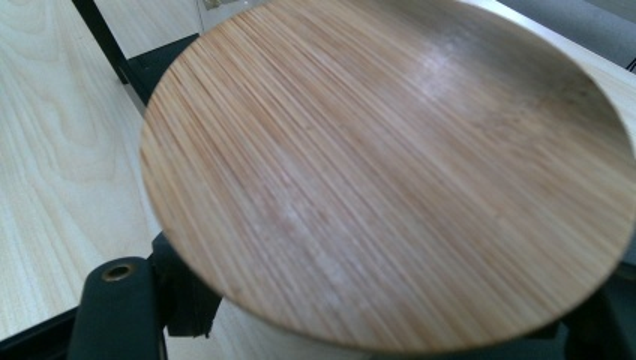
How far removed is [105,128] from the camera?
0.202m

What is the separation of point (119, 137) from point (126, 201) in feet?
0.159

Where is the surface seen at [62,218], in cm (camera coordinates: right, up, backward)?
(-13.2, -2.0, -16.7)

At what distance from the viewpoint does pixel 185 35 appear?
10.07 inches

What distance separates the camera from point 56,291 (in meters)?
0.148

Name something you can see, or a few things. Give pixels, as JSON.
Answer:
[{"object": "lid", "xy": [390, 173]}]

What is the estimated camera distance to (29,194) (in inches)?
6.90

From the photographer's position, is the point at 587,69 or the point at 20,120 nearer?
the point at 20,120

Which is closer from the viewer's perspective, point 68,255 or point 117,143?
point 68,255

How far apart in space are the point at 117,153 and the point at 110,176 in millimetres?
16

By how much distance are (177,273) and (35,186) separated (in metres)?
0.165

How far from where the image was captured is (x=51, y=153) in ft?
0.623

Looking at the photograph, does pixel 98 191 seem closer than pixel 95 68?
Yes

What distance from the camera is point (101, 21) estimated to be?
0.621ft

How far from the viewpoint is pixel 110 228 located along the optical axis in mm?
165

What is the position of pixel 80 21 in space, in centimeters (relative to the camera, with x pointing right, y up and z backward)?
(-19.2, 12.8, -26.2)

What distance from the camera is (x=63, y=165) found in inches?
7.31
